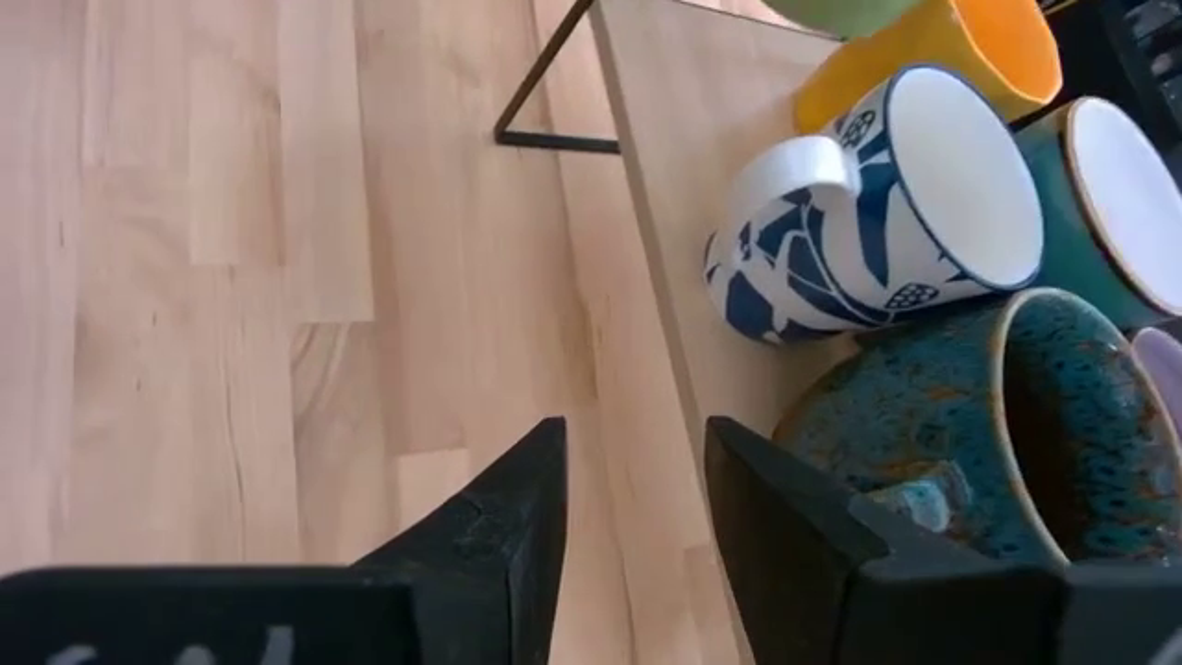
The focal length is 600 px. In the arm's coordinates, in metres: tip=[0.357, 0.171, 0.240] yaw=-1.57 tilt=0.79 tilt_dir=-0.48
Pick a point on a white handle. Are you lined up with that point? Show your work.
White handle: at (806, 159)
Spot straight below the gripper: (407, 506)
Error right in the image ≈ 0.074 m
Error up in the image ≈ 0.097 m
Image right, in the arm's axes = (cos(yaw), sin(yaw)) = (cos(-1.57), sin(-1.57)) = (0.001, -1.000)
Image up, in the arm's axes = (-sin(yaw), cos(yaw)) = (1.000, 0.001)
Move = error right · image right + error up · image up = 0.074 · (0.001, -1.000) + 0.097 · (1.000, 0.001) = (0.097, -0.074) m
Goal = tip + move = (0.357, 0.171) + (0.097, -0.074) = (0.454, 0.097) m
Length of the move = √(0.097² + (-0.074)²) = 0.122 m
Lined up (within 0.02 m)? 0.122 ≥ 0.02, so no
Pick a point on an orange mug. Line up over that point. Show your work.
Orange mug: at (1003, 34)
Spot straight below the gripper: (407, 506)
Error right in the image ≈ 0.241 m
Error up in the image ≈ 0.232 m
Image right, in the arm's axes = (cos(yaw), sin(yaw)) = (cos(-1.57), sin(-1.57)) = (0.001, -1.000)
Image up, in the arm's axes = (-sin(yaw), cos(yaw)) = (1.000, 0.001)
Move = error right · image right + error up · image up = 0.241 · (0.001, -1.000) + 0.232 · (1.000, 0.001) = (0.232, -0.241) m
Goal = tip + move = (0.357, 0.171) + (0.232, -0.241) = (0.589, -0.070) m
Length of the move = √(0.232² + (-0.241)²) = 0.335 m
Lined up already (within 0.02 m)? 0.335 ≥ 0.02, so no
